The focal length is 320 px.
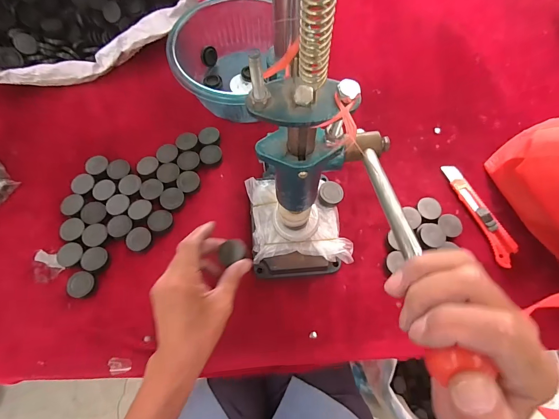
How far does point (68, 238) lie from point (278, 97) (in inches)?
15.02

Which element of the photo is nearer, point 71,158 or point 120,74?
point 71,158

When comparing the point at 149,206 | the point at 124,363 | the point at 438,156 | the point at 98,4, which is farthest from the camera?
the point at 98,4

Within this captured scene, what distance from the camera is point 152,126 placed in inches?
21.05

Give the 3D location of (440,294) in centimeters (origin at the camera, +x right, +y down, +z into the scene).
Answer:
(9.1, 4.8, 18.1)

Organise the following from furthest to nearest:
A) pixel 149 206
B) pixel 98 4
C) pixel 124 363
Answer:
1. pixel 98 4
2. pixel 149 206
3. pixel 124 363

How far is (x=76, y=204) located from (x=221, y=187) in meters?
0.205

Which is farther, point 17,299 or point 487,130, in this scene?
point 487,130

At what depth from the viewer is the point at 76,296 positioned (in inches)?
16.12

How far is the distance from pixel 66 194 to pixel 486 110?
67.9 cm

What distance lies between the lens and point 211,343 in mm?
320

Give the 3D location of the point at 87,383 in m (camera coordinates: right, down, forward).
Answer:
(-0.617, 0.561, 1.029)

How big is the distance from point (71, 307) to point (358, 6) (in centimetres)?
70.5

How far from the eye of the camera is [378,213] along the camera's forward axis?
0.461m

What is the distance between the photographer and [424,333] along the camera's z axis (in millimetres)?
173

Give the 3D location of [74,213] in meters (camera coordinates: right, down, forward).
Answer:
(-0.288, 0.005, 0.450)

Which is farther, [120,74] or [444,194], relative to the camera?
[120,74]

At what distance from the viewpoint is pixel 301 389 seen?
1.507 ft

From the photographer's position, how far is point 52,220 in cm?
45.9

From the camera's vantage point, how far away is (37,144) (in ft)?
1.666

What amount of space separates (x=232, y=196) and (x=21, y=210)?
0.980ft

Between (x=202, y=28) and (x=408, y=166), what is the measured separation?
408 mm

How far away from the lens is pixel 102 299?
0.419 m
